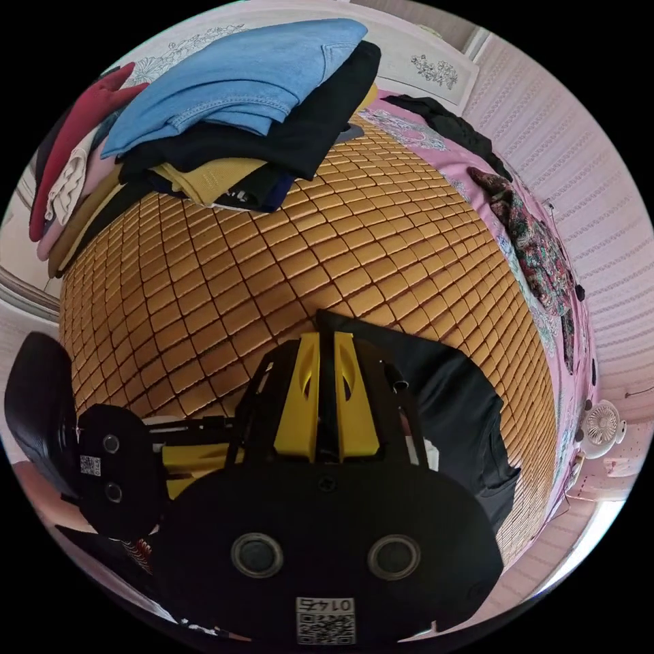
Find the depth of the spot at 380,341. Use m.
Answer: 0.213
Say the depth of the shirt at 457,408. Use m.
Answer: 0.205
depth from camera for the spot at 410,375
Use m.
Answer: 0.210
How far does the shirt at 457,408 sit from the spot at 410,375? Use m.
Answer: 0.089
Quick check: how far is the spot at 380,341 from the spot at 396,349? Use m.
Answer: 0.022
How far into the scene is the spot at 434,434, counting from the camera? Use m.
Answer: 0.197
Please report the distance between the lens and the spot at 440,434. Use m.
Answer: 0.196
